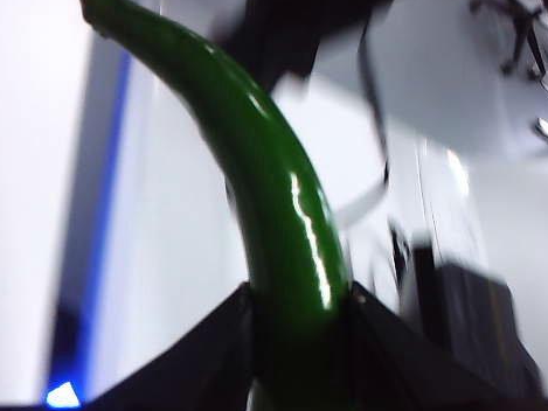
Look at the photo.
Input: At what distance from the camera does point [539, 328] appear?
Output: 72.2 centimeters
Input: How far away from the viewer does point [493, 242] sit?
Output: 72.3 centimeters
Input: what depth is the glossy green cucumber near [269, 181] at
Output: 12.0 centimeters
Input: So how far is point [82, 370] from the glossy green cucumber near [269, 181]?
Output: 22.6 centimeters
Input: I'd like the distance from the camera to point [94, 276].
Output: 31.5 centimeters
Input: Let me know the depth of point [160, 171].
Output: 36.3 centimeters
